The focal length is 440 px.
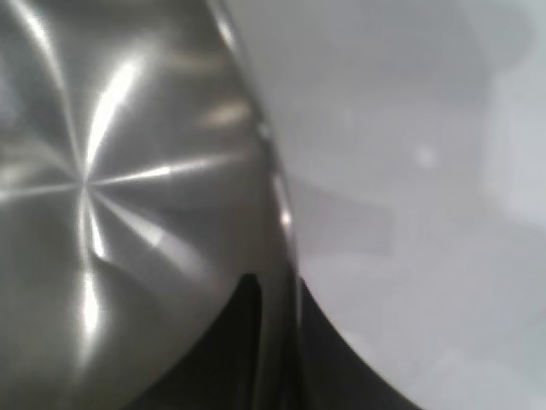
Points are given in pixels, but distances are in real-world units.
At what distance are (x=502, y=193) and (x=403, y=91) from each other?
0.064 m

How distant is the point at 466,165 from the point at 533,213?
0.036 m

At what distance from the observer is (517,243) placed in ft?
0.657

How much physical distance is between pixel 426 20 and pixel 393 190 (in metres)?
0.077

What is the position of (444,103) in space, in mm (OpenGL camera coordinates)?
(76, 41, -199)

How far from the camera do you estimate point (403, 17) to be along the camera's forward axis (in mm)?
198

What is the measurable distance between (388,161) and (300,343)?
13.8 cm

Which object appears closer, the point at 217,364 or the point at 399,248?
the point at 217,364

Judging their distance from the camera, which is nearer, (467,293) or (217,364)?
(217,364)

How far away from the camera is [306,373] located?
3.01 inches

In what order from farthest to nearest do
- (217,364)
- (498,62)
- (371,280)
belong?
(371,280) → (498,62) → (217,364)

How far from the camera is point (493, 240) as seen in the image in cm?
20.3

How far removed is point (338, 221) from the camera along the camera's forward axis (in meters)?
0.220

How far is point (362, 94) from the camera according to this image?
0.207 m

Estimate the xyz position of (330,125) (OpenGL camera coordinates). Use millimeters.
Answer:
(27, 34, -213)

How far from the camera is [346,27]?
0.204 metres

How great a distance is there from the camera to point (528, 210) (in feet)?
0.646

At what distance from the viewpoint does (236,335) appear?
8.8 cm

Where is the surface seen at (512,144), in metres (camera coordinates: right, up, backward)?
(0.104, 0.022, -0.194)

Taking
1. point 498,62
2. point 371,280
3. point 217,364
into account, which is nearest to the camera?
point 217,364

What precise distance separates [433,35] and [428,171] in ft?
0.198

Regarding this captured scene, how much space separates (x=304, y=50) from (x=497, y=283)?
14.2 centimetres
